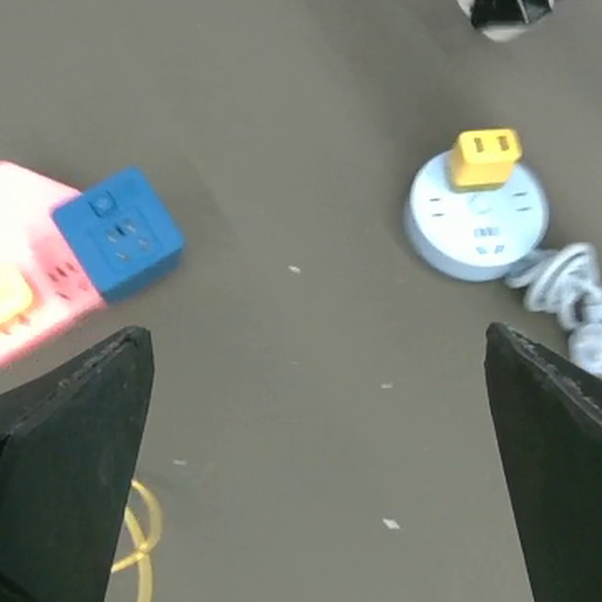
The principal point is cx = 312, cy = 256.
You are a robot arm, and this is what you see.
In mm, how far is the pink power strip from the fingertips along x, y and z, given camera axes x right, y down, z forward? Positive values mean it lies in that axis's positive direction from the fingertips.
(-196, -36, 273)

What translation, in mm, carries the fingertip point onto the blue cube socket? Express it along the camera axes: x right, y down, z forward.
(-111, -29, 232)

